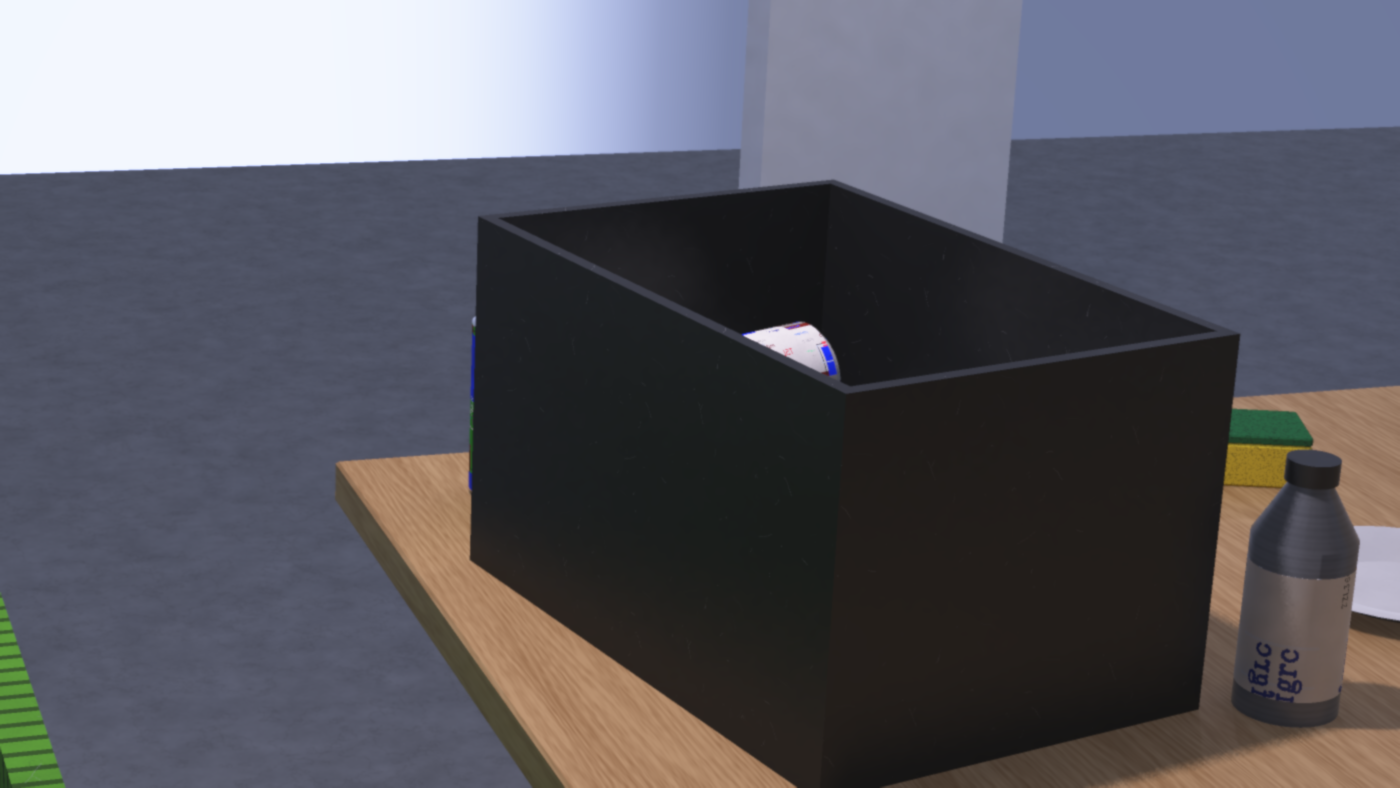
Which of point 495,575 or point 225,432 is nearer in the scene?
point 495,575

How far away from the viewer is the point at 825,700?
4.619ft

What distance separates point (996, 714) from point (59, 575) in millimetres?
2613

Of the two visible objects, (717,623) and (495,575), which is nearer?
(717,623)

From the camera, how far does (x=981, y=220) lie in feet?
12.361

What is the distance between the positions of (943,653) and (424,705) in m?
2.137

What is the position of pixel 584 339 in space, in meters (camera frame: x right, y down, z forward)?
(-0.065, -0.031, 1.571)

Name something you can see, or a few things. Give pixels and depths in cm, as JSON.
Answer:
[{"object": "bottle", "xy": [1297, 599], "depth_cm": 152.1}]

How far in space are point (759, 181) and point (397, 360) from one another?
142.2 cm

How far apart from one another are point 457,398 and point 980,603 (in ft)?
10.882

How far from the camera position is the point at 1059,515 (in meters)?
1.460

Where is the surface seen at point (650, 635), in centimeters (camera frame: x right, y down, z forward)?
(-2.8, 13.4, 155.0)

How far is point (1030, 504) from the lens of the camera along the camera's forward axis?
1447 mm

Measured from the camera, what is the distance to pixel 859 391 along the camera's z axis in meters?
1.363

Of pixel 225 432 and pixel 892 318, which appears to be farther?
pixel 225 432

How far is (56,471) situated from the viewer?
4.273m

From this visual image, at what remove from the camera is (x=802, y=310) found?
1803 mm

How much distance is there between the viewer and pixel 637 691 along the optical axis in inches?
60.96
